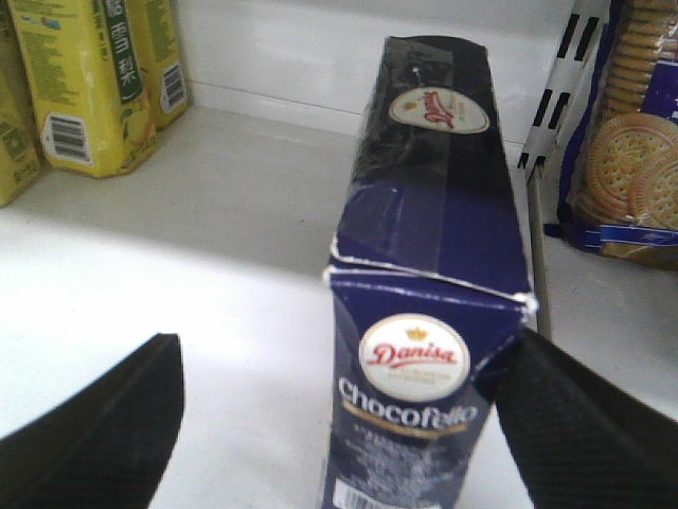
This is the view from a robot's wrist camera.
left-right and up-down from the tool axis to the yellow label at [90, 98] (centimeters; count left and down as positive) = [+14.3, -3.5]
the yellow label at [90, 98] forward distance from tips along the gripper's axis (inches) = 8.5
